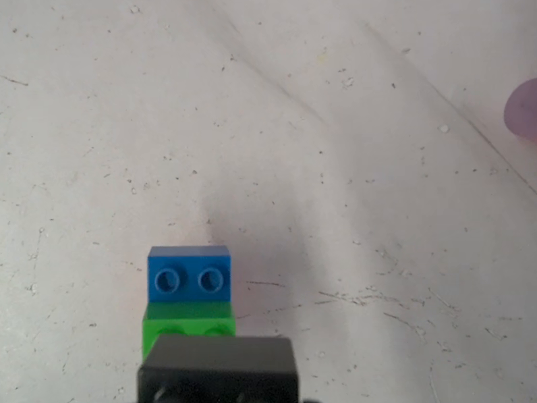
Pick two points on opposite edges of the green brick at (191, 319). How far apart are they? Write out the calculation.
Actual size: about 3.2 cm
Endpoints: (142, 330), (232, 310)
Size in pixels = sqrt((232 - 142)^2 + (330 - 310)^2) = 92 px
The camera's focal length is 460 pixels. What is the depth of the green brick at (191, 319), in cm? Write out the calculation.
Depth = focal length * actual size / size in pixels = 460 * 3.2 / 92 = 16.0 cm
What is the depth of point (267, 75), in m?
0.228
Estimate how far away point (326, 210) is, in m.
0.231
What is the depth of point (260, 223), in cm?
23.0
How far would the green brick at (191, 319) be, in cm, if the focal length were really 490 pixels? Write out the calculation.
Depth = focal length * actual size / size in pixels = 490 * 3.2 / 92 = 17.0 cm
